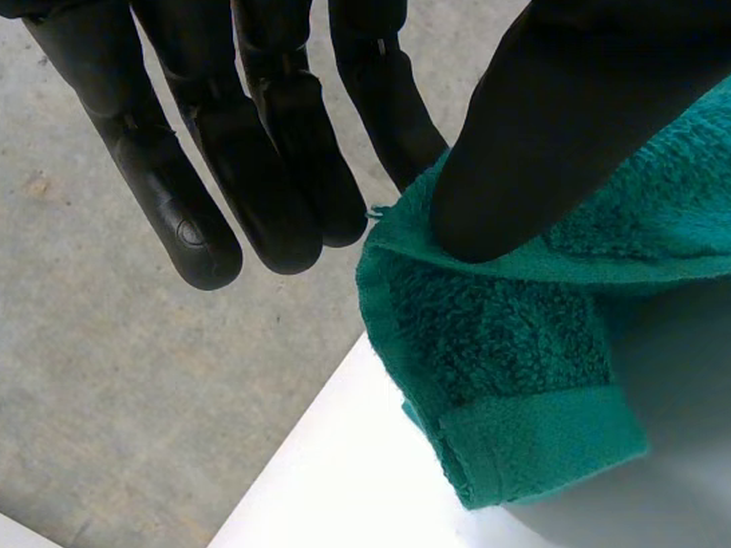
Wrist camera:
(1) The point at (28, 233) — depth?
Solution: I'd estimate 0.575 metres.
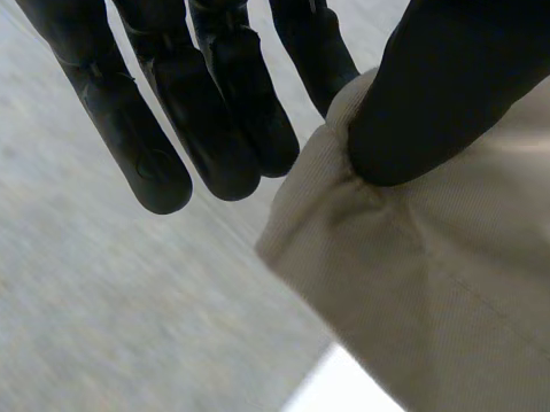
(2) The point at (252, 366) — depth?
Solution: I'd estimate 0.613 metres.
